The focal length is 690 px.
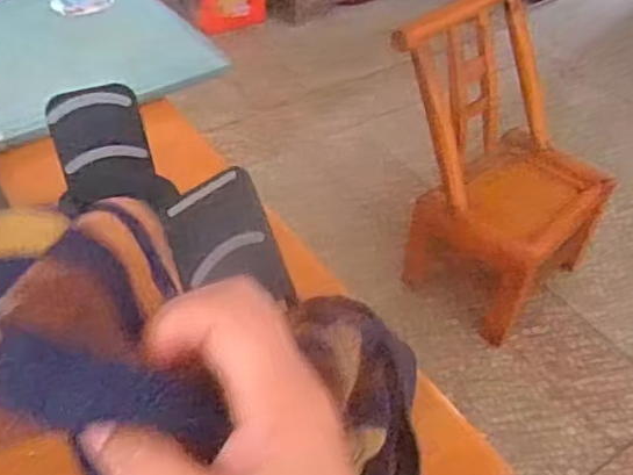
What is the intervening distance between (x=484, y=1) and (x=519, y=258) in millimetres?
452

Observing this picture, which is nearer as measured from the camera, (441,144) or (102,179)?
(102,179)

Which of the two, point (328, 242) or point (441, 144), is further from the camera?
point (328, 242)

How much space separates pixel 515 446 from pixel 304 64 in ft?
4.192

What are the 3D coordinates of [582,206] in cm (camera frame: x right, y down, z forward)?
(50.9, -5.9, 130.6)

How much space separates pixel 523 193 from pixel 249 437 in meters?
1.265

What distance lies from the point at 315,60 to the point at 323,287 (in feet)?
5.449

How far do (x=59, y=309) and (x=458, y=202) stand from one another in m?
1.084

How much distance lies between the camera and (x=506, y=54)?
4.521 feet

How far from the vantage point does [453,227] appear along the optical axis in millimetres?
1322

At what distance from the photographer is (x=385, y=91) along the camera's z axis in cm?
191.6

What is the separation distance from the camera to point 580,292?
1.389 meters

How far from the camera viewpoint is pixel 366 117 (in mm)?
1840

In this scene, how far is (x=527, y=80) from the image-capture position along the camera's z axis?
136.1cm

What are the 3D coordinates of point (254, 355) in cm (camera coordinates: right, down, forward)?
(-2.0, 3.9, 22.3)

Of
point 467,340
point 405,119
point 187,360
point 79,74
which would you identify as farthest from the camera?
point 405,119

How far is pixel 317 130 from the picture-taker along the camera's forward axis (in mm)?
1819

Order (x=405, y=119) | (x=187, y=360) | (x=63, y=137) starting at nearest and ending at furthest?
(x=187, y=360) → (x=63, y=137) → (x=405, y=119)

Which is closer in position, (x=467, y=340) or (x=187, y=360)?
(x=187, y=360)

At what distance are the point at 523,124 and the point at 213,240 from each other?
1.116m

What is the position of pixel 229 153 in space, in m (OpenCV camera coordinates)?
(-0.201, -0.192, 1.607)

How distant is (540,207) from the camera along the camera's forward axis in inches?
54.02

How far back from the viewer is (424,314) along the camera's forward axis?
4.466ft
